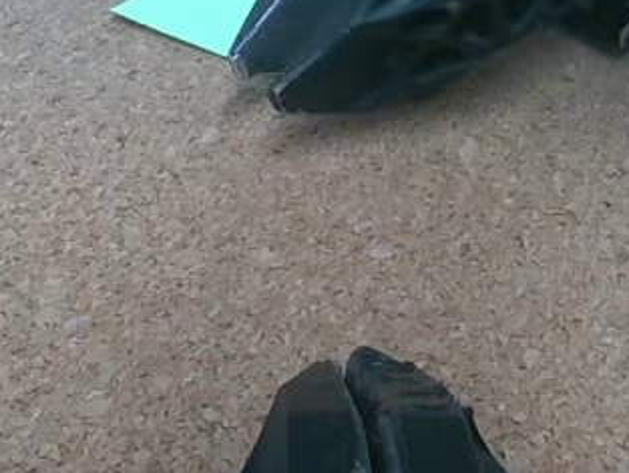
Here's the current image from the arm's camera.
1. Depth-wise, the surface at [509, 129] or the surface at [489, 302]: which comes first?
surface at [489, 302]
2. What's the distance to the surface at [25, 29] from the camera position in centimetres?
18.8
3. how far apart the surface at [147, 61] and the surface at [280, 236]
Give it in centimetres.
6.6
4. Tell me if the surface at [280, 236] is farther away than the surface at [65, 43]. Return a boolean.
false
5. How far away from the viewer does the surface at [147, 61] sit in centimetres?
17.6
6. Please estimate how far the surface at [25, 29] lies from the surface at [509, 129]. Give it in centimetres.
11.3
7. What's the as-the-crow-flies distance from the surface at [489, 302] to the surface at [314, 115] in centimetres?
5.8
